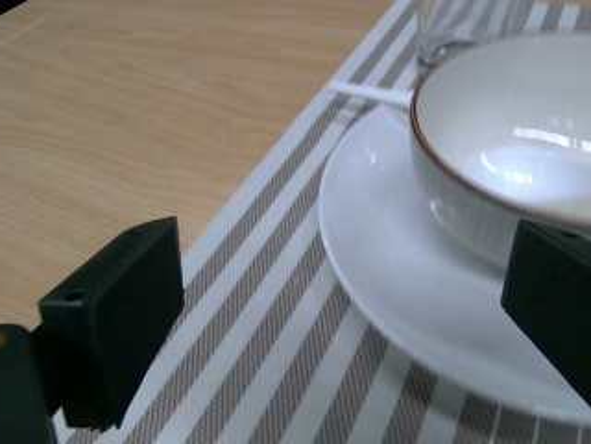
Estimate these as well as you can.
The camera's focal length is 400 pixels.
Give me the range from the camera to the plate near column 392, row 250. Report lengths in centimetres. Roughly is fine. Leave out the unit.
20
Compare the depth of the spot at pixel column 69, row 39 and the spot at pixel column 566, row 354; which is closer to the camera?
spot at pixel column 566, row 354
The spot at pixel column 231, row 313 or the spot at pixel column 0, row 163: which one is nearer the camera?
spot at pixel column 231, row 313
